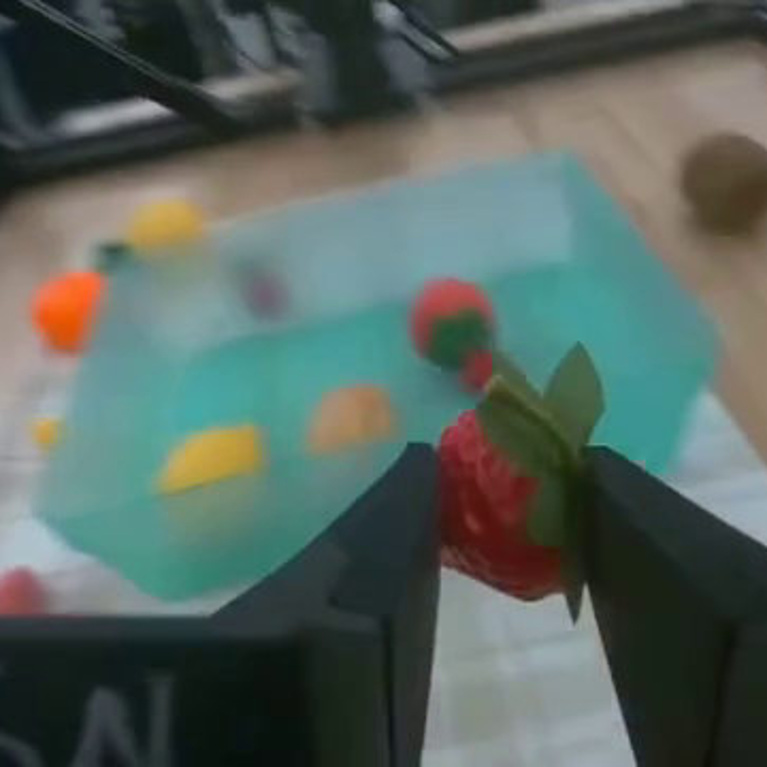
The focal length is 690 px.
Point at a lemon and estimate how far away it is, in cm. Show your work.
Location: (216, 457)
Edges: (163, 469), (260, 443)
Size in pixels = sqrt((260 - 163)**2 + (469 - 443)**2) = 100 px
Real size ~ 4.0 cm
Distance = focal length * real size / size in pixels = 690 * 4.0 / 100 = 27.6 cm
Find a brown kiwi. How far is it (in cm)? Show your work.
Location: (731, 171)
Edges: (695, 147), (761, 213)
Size in pixels = sqrt((761 - 695)**2 + (213 - 147)**2) = 93 px
Real size ~ 5.7 cm
Distance = focal length * real size / size in pixels = 690 * 5.7 / 93 = 42.3 cm
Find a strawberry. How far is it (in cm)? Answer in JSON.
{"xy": [491, 550], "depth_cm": 9.8}
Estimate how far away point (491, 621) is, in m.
0.255
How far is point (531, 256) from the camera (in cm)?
41.2
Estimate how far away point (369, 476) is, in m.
0.254
